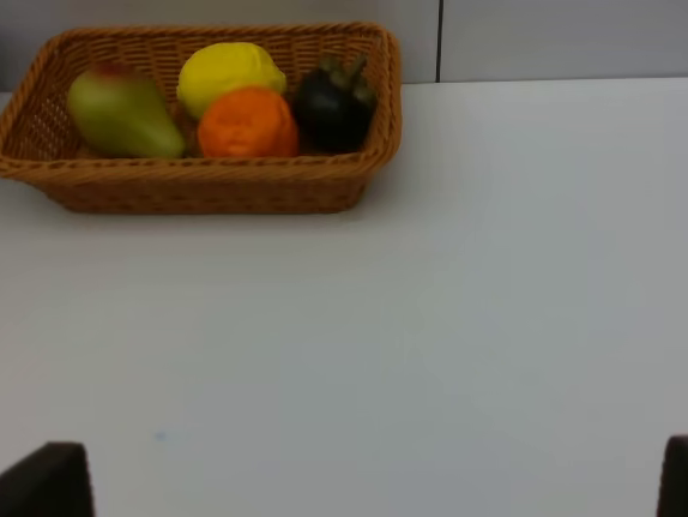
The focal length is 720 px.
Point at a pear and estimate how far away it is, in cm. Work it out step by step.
Pixel: (115, 107)
Edge pixels: (84, 139), (162, 98)
Apparent size = sqrt((162 - 84)**2 + (139 - 98)**2) = 88 px
Actual size ~ 6.8 cm
Distance from the camera = focal length * actual size / apparent size = 720 * 6.8 / 88 = 55.6 cm
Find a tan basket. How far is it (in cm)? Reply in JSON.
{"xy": [34, 146], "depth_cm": 54.9}
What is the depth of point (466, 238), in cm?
52.5
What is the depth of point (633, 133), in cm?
60.1
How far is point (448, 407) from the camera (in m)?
0.43
